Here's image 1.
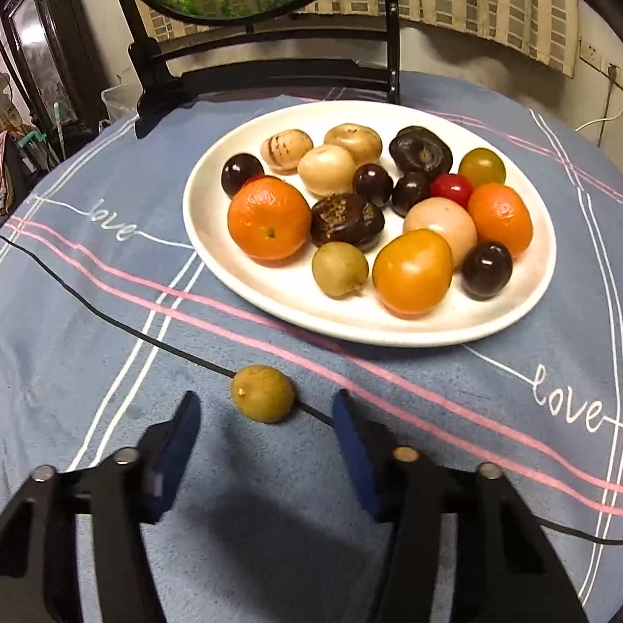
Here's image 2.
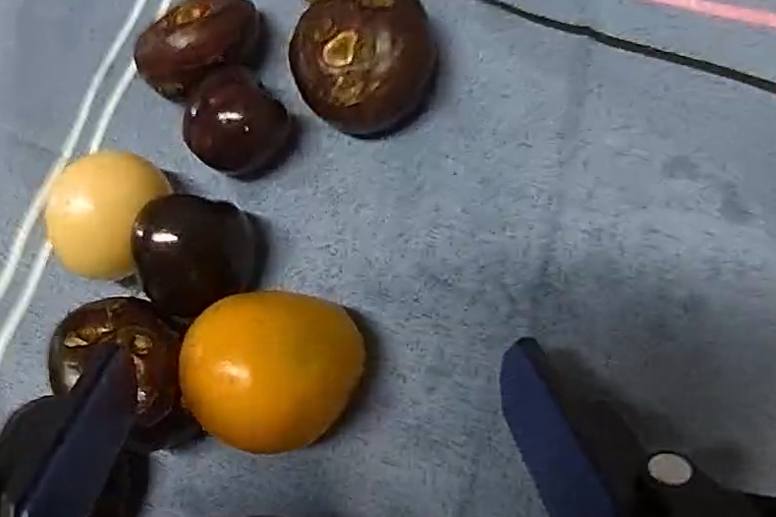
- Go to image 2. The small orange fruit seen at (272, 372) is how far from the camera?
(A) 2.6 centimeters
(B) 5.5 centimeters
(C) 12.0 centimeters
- (C)
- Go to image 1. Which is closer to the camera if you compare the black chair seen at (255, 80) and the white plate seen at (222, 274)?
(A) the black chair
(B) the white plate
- (B)
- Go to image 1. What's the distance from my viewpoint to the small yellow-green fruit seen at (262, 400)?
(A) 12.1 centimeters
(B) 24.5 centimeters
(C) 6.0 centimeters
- (A)
